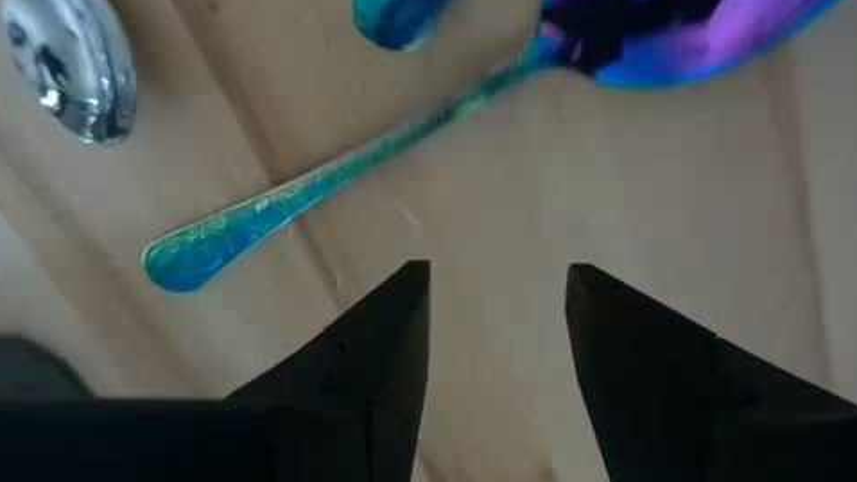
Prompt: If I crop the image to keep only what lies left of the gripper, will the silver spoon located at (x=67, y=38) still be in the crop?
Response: yes

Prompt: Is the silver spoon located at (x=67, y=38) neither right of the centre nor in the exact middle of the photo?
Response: yes

